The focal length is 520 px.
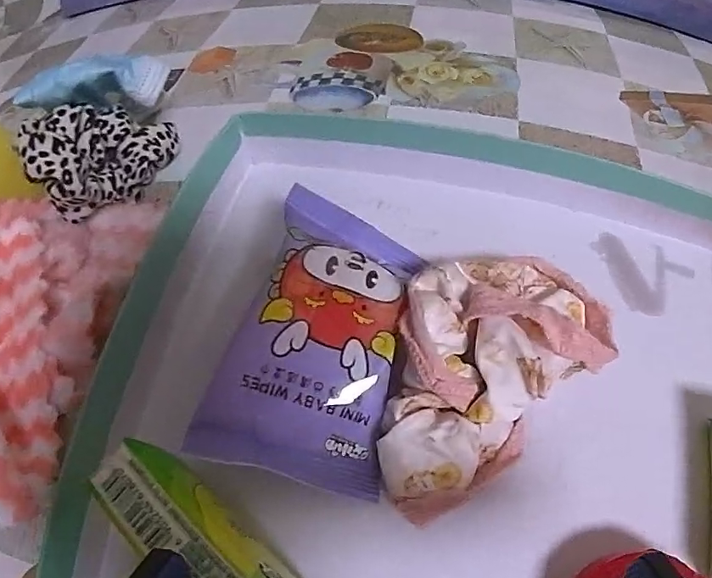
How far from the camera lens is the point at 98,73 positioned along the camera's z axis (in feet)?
0.67

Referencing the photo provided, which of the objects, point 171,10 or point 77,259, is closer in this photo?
point 77,259

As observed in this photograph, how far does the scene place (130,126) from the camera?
9.02 inches

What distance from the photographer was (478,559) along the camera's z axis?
143 millimetres

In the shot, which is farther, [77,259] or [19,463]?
[77,259]

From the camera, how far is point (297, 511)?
155 mm

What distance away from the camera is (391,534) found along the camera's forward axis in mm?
149

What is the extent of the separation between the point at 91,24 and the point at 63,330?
356mm

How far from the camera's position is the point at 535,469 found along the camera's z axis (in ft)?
0.52

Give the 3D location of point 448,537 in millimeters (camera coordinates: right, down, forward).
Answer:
(28, 77, 147)

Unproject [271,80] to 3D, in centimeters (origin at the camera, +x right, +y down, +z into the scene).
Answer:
(-5.0, -12.3, 28.5)

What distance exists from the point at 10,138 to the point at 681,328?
1.001 feet

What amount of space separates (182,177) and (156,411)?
0.12 m

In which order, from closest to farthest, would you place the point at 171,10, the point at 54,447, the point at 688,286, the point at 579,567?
1. the point at 579,567
2. the point at 54,447
3. the point at 688,286
4. the point at 171,10

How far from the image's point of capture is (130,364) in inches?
6.83

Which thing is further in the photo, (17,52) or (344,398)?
(17,52)

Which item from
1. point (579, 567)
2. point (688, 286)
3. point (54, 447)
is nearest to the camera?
point (579, 567)

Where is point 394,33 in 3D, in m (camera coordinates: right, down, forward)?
(0.020, -0.166, 0.306)

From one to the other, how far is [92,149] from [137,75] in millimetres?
40

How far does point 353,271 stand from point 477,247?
0.210 ft

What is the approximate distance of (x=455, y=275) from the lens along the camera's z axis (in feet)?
0.55

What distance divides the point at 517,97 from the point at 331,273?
17.0 centimetres

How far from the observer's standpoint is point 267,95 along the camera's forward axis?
0.911ft
